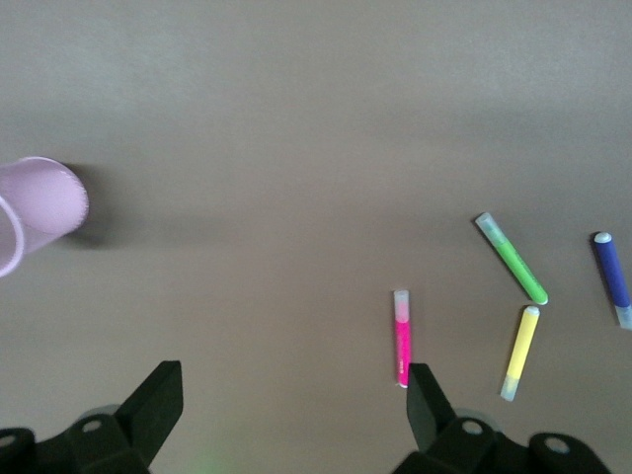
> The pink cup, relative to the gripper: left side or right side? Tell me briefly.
My answer: left.
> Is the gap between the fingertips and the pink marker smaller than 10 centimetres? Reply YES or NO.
NO.
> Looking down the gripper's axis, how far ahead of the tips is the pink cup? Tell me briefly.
The pink cup is 17.0 centimetres ahead.
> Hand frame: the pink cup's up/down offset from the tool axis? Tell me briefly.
Shift 8.1 centimetres up to line up.
